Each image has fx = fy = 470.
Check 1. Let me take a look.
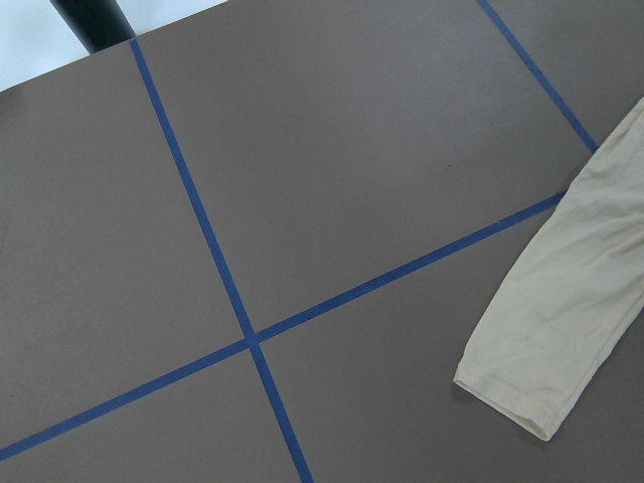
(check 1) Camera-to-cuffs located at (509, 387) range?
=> About 16.3 in.
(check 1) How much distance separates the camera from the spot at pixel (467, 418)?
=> Approximately 16.3 in.
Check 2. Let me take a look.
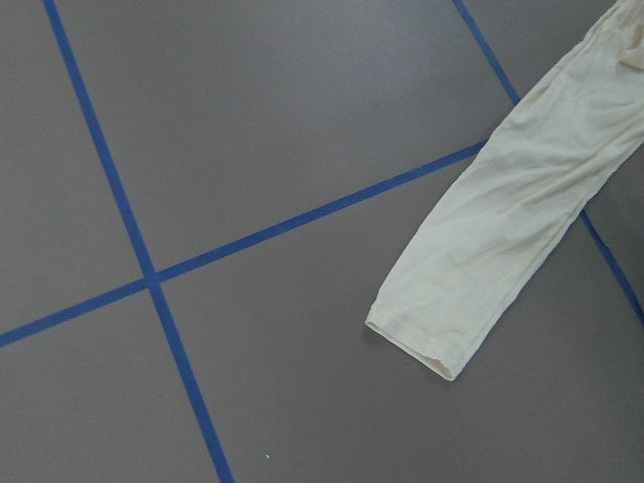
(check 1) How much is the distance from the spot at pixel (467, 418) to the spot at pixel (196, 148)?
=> Around 15.2 in, point to point.
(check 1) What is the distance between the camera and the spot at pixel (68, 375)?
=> Roughly 17.4 in.
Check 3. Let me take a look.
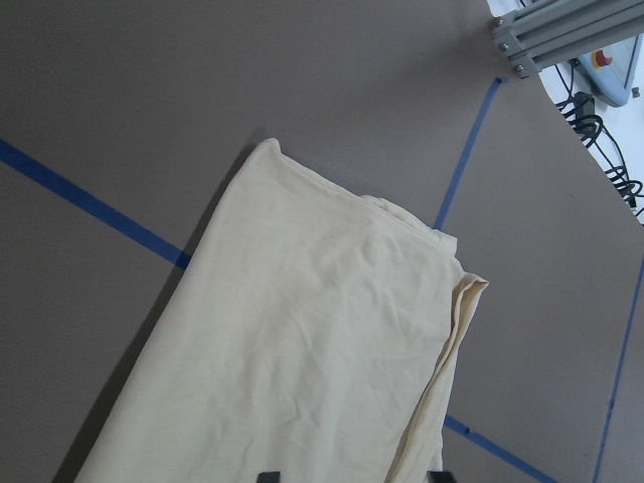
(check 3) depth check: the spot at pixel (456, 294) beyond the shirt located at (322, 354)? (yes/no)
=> yes
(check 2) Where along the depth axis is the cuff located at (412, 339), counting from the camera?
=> Its depth is about 16.2 in.
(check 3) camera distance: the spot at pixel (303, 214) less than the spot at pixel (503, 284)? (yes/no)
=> yes
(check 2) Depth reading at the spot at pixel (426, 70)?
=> Approximately 19.3 in.
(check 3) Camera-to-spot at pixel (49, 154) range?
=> About 10.3 in.
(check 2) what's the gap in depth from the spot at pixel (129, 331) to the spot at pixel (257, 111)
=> Something like 2.5 in.
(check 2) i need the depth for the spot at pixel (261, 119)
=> The camera is 17.9 in from the spot at pixel (261, 119).
